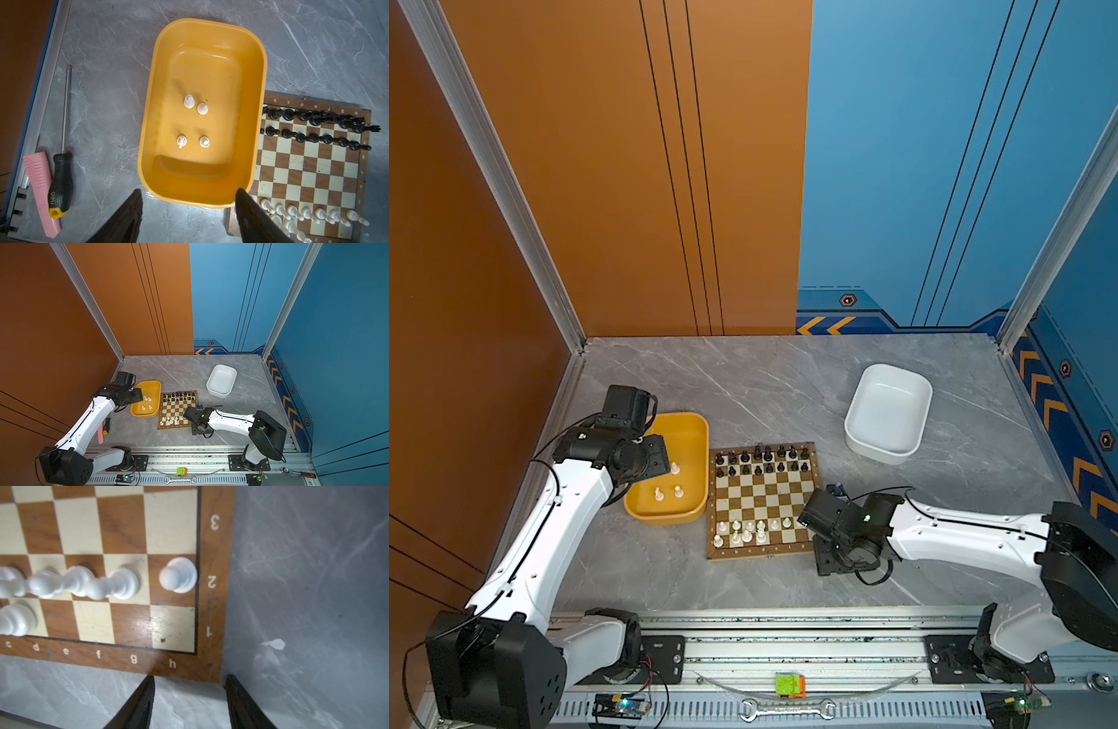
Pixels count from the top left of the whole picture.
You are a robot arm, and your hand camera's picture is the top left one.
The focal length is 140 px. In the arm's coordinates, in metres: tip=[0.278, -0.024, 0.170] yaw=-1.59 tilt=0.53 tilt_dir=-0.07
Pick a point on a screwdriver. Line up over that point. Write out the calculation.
Screwdriver: at (60, 178)
Going straight down, the gripper lands at: (185, 154)
Offset right in the picture ≈ -0.208 m
Offset up in the picture ≈ -0.034 m
Picture right, in the arm's axes = (cos(yaw), sin(yaw)) = (cos(-1.59), sin(-1.59)) = (-0.019, -1.000)
Picture up, in the arm's axes = (-sin(yaw), cos(yaw)) = (1.000, -0.019)
Move = offset right × picture right + offset up × picture up = -0.208 × (-0.019, -1.000) + (-0.034) × (1.000, -0.019) = (-0.030, 0.209) m
New position = tip + move = (0.278, -0.024) + (-0.030, 0.209) = (0.248, 0.185) m
Distance to move = √((-0.030)² + 0.209²) = 0.211 m
Already lined up (within 0.02 m)? 0.211 ≥ 0.02, so no
